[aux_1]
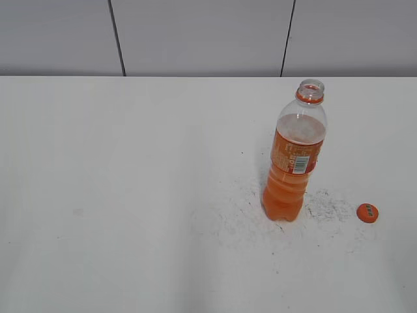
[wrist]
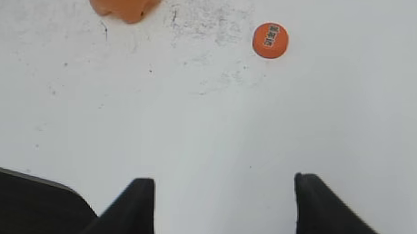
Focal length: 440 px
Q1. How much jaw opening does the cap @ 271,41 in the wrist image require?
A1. Approx. 2.9cm.

